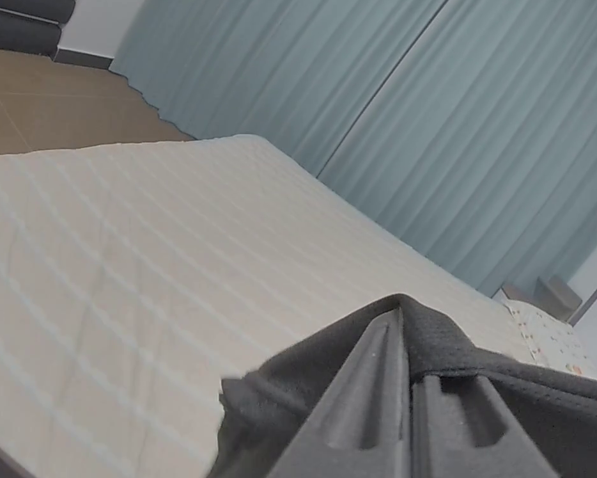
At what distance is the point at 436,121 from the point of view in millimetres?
1579

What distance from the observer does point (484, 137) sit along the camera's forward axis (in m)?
1.530

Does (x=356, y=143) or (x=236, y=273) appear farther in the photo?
(x=356, y=143)

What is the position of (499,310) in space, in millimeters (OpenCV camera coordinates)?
(942, 397, 1445)

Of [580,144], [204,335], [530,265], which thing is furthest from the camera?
[530,265]

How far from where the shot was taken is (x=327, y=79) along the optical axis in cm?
167.7

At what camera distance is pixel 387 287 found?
1076 millimetres

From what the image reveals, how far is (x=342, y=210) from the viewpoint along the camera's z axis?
1.443m

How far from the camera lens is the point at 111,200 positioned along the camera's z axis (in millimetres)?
680

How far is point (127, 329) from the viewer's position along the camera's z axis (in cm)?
50.6

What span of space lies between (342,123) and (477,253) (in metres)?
1.091

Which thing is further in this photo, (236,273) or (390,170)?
(390,170)

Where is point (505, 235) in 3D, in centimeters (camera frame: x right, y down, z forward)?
(117.3, 2.7, 168.5)

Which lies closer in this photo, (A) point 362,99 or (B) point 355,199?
(A) point 362,99

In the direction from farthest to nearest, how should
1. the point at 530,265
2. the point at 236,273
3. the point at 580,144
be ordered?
1. the point at 530,265
2. the point at 580,144
3. the point at 236,273

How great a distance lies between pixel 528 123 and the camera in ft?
4.667

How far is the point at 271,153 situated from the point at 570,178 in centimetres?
167.4

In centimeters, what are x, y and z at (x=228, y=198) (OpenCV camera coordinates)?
(-20.0, -10.8, 97.4)

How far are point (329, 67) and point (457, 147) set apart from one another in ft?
2.766

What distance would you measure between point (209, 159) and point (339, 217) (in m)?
0.540

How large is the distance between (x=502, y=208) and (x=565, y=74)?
0.879 m

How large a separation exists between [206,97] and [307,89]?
64.8cm

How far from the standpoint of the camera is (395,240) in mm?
1515
